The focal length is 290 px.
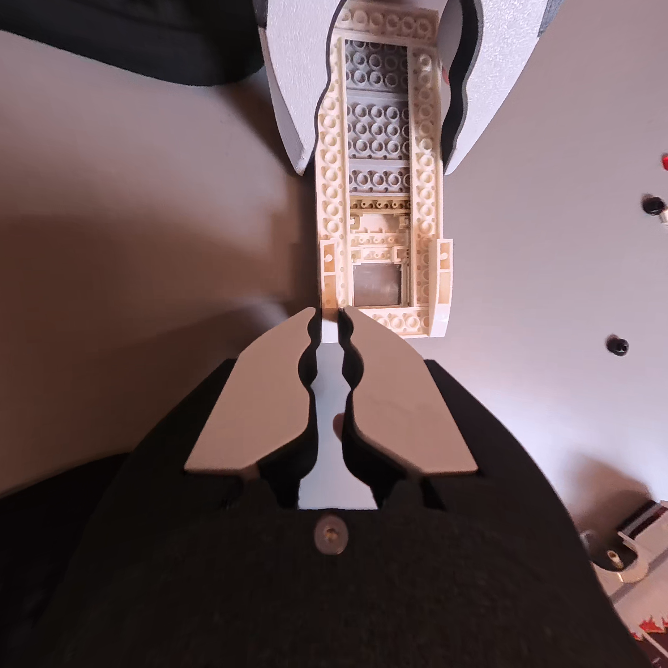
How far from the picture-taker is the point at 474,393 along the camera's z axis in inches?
6.90

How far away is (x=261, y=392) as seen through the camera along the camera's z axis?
8.3 cm

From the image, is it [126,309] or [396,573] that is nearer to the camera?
[396,573]

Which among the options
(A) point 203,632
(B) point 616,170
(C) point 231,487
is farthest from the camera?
(B) point 616,170

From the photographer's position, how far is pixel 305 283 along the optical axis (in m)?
0.156

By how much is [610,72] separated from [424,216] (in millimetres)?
153

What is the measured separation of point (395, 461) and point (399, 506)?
0.40 inches

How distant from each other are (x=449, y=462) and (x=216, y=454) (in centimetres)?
5.3

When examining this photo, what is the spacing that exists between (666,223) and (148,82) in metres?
0.305

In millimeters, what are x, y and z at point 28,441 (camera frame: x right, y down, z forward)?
(-149, 53, 142)

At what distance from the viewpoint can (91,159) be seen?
0.448 feet

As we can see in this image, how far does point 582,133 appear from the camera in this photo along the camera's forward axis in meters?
0.172

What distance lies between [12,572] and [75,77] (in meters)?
0.224

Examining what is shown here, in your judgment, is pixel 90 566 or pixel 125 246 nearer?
pixel 90 566

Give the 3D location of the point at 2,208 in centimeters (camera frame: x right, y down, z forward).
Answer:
(-15.3, -5.8, 13.2)

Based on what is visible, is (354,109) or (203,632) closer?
(203,632)

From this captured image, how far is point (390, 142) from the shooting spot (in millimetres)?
144

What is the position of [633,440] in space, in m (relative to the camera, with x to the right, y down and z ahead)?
(0.197, 0.071, 0.194)

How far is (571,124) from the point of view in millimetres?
171

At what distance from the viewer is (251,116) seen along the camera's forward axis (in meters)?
0.145

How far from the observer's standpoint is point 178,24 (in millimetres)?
121

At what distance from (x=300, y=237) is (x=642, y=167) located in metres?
0.215

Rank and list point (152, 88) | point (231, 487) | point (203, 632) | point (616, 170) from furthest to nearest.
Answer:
point (616, 170) > point (152, 88) > point (231, 487) > point (203, 632)
